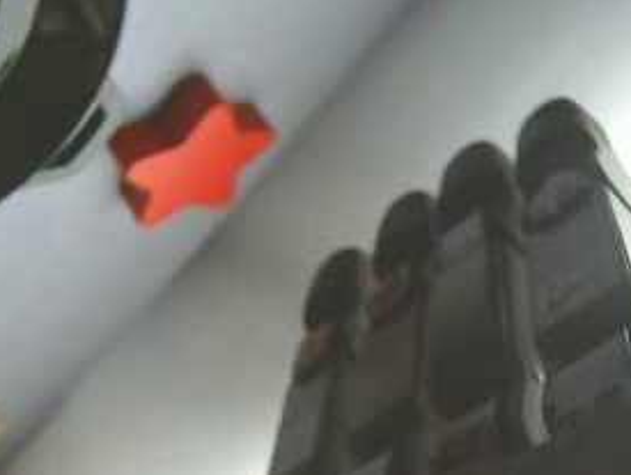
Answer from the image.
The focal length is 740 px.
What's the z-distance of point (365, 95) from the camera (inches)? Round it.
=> Looks like 12 in.
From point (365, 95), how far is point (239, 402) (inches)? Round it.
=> Just about 6 in.
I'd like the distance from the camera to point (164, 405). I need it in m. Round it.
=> About 0.36 m.
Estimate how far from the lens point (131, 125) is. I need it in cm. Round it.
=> Close to 25 cm.
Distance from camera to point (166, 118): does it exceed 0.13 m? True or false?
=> True.
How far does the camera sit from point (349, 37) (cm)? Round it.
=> 28 cm, roughly.
